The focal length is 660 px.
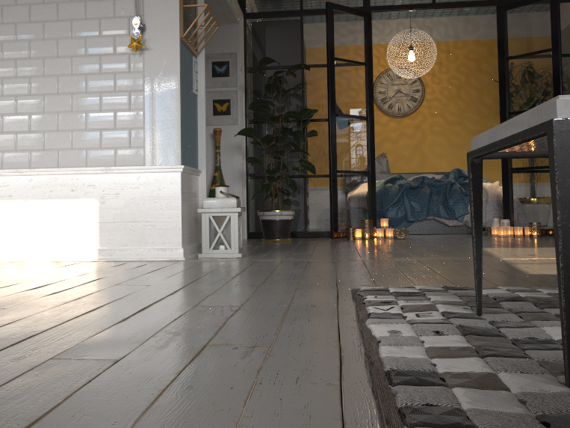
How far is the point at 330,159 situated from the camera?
21.0 feet

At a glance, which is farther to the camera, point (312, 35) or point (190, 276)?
point (312, 35)

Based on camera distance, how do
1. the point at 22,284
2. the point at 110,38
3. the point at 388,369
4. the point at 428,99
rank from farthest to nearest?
the point at 428,99, the point at 110,38, the point at 22,284, the point at 388,369

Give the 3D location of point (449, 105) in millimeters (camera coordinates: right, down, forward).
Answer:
(2311, -1524, 9373)

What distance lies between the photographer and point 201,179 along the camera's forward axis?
4.70 m

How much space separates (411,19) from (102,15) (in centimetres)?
622

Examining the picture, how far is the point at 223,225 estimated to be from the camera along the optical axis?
171 inches

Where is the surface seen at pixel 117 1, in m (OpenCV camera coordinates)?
(-1.07, -1.36, 4.13)

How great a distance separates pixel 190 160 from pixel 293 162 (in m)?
2.54

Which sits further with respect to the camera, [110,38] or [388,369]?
[110,38]

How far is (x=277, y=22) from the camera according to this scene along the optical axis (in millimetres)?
6871

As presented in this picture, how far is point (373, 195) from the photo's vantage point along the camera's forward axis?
679cm

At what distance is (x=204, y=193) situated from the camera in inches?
185

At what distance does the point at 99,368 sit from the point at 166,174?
2867 millimetres

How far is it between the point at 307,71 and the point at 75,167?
334 centimetres

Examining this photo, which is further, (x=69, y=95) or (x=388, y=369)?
(x=69, y=95)

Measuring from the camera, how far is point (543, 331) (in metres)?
1.61

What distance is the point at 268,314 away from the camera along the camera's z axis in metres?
2.03

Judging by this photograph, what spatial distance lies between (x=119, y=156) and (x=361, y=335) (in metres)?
2.87

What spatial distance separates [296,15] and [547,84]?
256cm

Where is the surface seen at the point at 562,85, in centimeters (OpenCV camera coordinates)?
(259, -120, 626)

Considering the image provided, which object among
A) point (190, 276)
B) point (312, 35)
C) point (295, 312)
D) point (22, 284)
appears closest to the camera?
point (295, 312)

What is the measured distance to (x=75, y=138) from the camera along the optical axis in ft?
13.6
